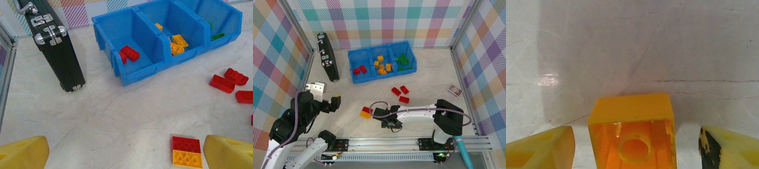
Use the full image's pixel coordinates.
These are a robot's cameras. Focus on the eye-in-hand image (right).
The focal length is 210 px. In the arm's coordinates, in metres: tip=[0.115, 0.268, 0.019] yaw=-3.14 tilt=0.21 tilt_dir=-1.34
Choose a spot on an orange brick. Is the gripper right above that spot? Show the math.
Orange brick: pixel (634, 145)
Spot straight below the gripper: (636, 136)
Offset right in the picture ≈ -0.001 m
Offset up in the picture ≈ -0.003 m
Picture right, in the arm's axes = (cos(yaw), sin(yaw)) = (cos(-3.14), sin(-3.14)) = (-1.000, -0.002)
Picture up, in the arm's axes = (-sin(yaw), cos(yaw)) = (0.002, -1.000)
Move = offset right × picture right + offset up × picture up = -0.001 × (-1.000, -0.002) + (-0.003) × (0.002, -1.000) = (0.001, 0.003) m
Target = tip + move = (0.115, 0.268) + (0.001, 0.003) = (0.116, 0.271) m
Length of the move = √(0.001² + 0.003²) = 0.003 m
Lined up (within 0.02 m)? 0.003 < 0.02, so yes
